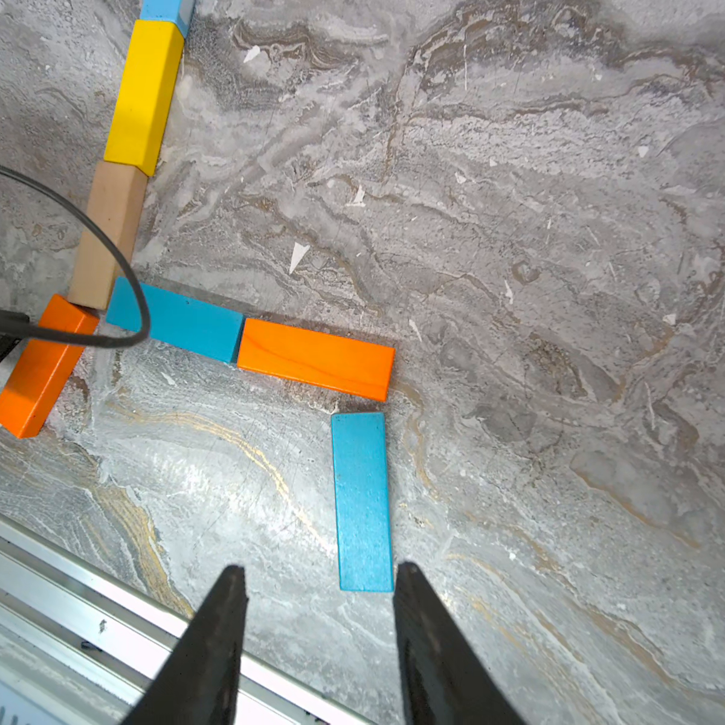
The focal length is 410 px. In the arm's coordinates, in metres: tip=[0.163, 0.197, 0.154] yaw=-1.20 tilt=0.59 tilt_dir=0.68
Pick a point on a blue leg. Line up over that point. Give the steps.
Blue leg: at (361, 501)
Spot straight below the gripper: (374, 481)
Error right in the image ≈ -0.008 m
Error up in the image ≈ -0.011 m
Image right, in the arm's axes = (cos(yaw), sin(yaw)) = (cos(-1.20), sin(-1.20)) = (0.362, -0.932)
Image up, in the arm's axes = (-sin(yaw), cos(yaw)) = (0.932, 0.362)
Move = error right · image right + error up · image up = -0.008 · (0.362, -0.932) + (-0.011) · (0.932, 0.362) = (-0.013, 0.003) m
Goal = tip + move = (0.163, 0.197) + (-0.013, 0.003) = (0.150, 0.200) m
Length of the move = √((-0.013)² + 0.003²) = 0.013 m
Lined up already (within 0.02 m)? 0.013 < 0.02, so yes
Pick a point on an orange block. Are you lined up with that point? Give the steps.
Orange block: at (43, 368)
Spot straight below the gripper: (374, 481)
Error right in the image ≈ -0.217 m
Error up in the image ≈ 0.060 m
Image right, in the arm's axes = (cos(yaw), sin(yaw)) = (cos(-1.20), sin(-1.20)) = (0.362, -0.932)
Image up, in the arm's axes = (-sin(yaw), cos(yaw)) = (0.932, 0.362)
Move = error right · image right + error up · image up = -0.217 · (0.362, -0.932) + 0.060 · (0.932, 0.362) = (-0.023, 0.224) m
Goal = tip + move = (0.163, 0.197) + (-0.023, 0.224) = (0.140, 0.421) m
Length of the move = √((-0.023)² + 0.224²) = 0.225 m
Lined up (within 0.02 m)? 0.225 ≥ 0.02, so no
